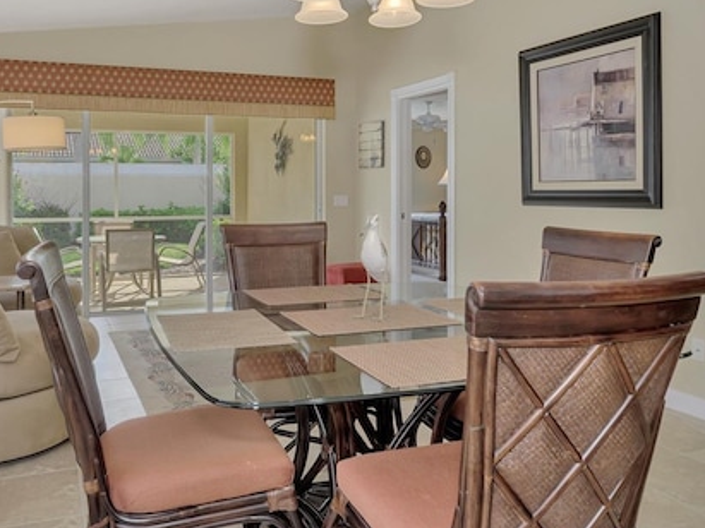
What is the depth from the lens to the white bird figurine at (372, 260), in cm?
212.5
